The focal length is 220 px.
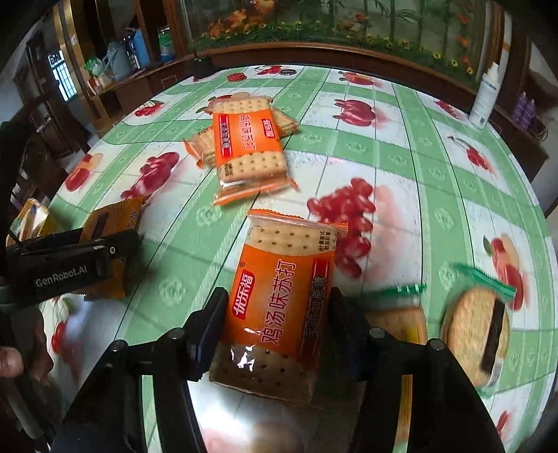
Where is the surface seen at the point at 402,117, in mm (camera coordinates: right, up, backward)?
(191, 179, -249)

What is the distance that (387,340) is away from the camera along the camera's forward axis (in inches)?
2.65

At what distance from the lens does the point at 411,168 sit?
0.611ft

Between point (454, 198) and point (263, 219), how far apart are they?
19.8cm

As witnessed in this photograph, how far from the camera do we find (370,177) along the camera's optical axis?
0.180 meters

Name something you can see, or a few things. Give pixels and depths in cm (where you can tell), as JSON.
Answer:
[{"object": "orange soda-cracker pack", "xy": [279, 278], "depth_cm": 10.5}, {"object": "yellow-labelled cracker pack", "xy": [400, 320], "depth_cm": 9.8}, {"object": "white bottle", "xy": [484, 97]}]

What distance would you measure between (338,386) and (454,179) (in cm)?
24.0

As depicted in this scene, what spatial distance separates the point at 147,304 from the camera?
5.18 inches

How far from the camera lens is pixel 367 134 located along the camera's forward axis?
22.0 centimetres

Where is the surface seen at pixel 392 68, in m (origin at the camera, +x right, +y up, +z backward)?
(0.490, 0.709, -0.599)

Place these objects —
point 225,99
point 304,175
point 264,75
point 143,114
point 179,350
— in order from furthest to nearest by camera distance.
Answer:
point 264,75
point 143,114
point 225,99
point 304,175
point 179,350

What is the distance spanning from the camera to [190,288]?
0.137 metres

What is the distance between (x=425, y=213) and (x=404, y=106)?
0.807 ft

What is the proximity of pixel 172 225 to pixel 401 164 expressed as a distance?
0.230 metres

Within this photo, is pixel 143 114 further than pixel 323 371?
Yes

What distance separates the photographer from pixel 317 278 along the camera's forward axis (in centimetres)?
10.5

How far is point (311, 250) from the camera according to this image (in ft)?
0.371

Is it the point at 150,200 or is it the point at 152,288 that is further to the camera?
the point at 150,200
